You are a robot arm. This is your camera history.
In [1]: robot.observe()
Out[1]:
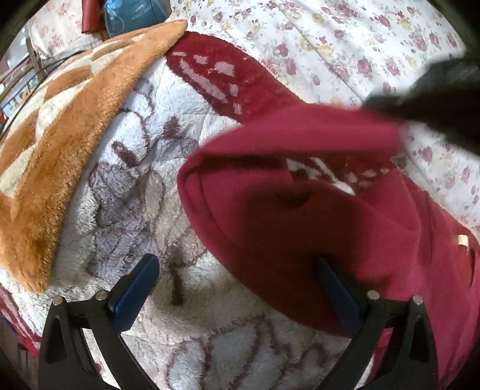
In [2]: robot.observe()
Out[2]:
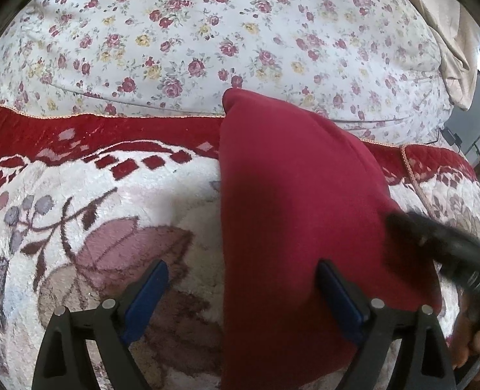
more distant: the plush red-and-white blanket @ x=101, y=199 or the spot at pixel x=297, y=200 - the plush red-and-white blanket @ x=101, y=199
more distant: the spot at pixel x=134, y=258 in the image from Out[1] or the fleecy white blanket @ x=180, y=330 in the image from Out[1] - the spot at pixel x=134, y=258 in the image from Out[1]
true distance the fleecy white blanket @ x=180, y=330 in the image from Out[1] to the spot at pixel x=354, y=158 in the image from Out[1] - 252 mm
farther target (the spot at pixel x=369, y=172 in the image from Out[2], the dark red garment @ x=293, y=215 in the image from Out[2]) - the spot at pixel x=369, y=172 in the image from Out[2]
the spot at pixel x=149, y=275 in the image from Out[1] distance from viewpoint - 91 mm
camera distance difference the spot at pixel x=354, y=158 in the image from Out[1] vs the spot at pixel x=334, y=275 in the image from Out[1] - 111 mm
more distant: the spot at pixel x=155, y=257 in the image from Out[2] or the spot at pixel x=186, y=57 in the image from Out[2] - the spot at pixel x=186, y=57 in the image from Out[2]
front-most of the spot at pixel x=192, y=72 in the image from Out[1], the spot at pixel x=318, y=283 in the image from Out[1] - the spot at pixel x=318, y=283 in the image from Out[1]
